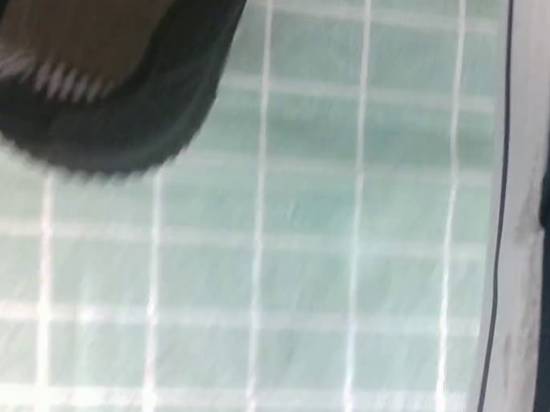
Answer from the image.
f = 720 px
Measured in 3D, the distance from the spot at pixel (384,187) to the spot at pixel (5,374) is 0.199 meters.
The distance from the camera to the spot at pixel (170,359) is 0.348 meters.
The spot at pixel (92,1) has a depth from the camera of 0.342 meters.
Measured point to point, the spot at pixel (433,200) and the spot at pixel (281,108) are 0.089 meters apart.
The spot at pixel (433,200) has a depth from the camera of 0.362 meters.
